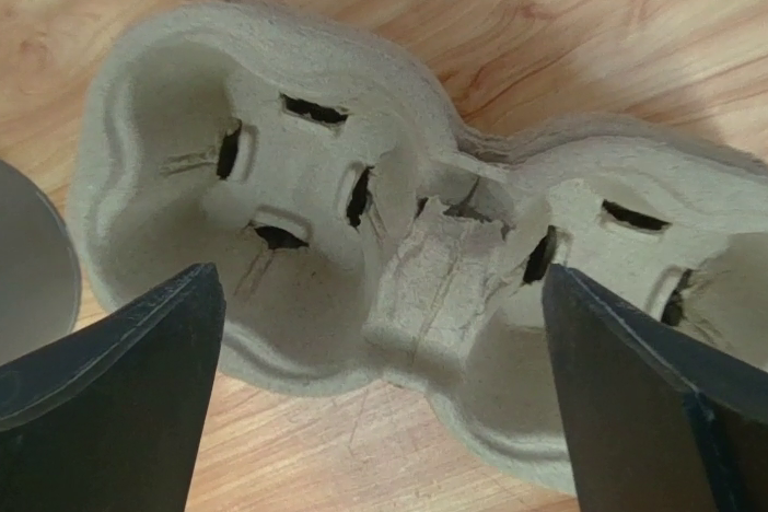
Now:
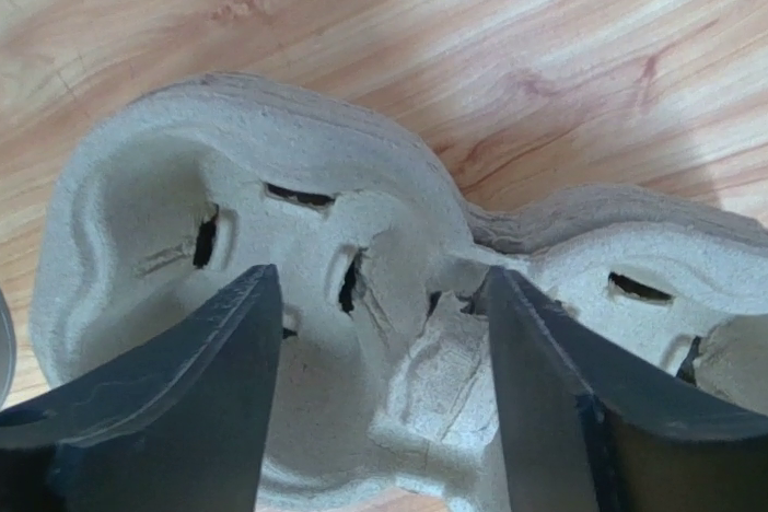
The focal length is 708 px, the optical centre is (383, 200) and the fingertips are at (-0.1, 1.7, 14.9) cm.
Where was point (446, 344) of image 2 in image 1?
[428, 242]
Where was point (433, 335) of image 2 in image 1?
[418, 236]
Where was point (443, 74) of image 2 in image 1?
[443, 5]
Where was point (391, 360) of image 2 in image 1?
[383, 262]
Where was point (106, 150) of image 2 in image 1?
[135, 52]
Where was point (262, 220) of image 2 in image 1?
[279, 136]
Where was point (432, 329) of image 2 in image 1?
[417, 230]
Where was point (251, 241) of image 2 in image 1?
[269, 155]
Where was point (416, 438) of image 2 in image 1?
[405, 337]
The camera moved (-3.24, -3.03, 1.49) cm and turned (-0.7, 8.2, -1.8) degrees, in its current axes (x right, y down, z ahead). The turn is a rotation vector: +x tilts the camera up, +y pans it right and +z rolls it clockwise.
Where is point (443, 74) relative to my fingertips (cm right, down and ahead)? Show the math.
Match in image 1: (443, 5)
Lens distortion: small
Without the rotation = (443, 5) rotated by (0.7, -8.2, 1.8) degrees = (348, -3)
Shift in x = 348 − 443 = -95 px
Pixels from centre = 348 − 383 = -35 px
Depth = (focal length × move right − pixels from centre × move ahead) ÷ shift = (708 × (-3.24) − (-35) × 1.49) ÷ (-95) = (-2293.92 − (-52.15)) ÷ (-95) = -2241.77 ÷ (-95) = 23.6 cm
Right of the camera = (x − centre x) × depth ÷ focal length = (443 − 383) × 23.6 ÷ 708 = 2.0 cm
Down from the camera = (y − centre y) × depth ÷ focal length = (74 − 200) × 23.6 ÷ 708 = -4.2 cm
Offset = (right, down, depth) − fingertips = (2.0, -4.2, 23.6) − (-0.1, 1.7, 14.9) = (2.1, -5.9, 8.7) cm
Is that point where the fingertips would close? no
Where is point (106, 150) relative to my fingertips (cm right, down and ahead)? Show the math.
Match in image 1: (135, 52)
Lens distortion: small
Without the rotation = (135, 52) rotated by (0.7, -8.2, 1.8) degrees = (19, 23)
Shift in y = 23 − 150 = -127 px
Pixels from centre = 23 − 200 = -177 px
Depth = (focal length × move down − pixels from centre × move ahead) ÷ shift = (708 × (-3.03) − (-177) × 1.49) ÷ (-127) = (-2145.24 − (-263.73)) ÷ (-127) = -1881.51 ÷ (-127) = 14.8 cm
Right of the camera = (x − centre x) × depth ÷ focal length = (106 − 383) × 14.8 ÷ 708 = -5.8 cm
Down from the camera = (y − centre y) × depth ÷ focal length = (150 − 200) × 14.8 ÷ 708 = -1.0 cm
Offset = (right, down, depth) − fingertips = (-5.8, -1.0, 14.8) − (-0.1, 1.7, 14.9) = (-5.7, -2.7, -0.1) cm
Is that point where the fingertips would close? no
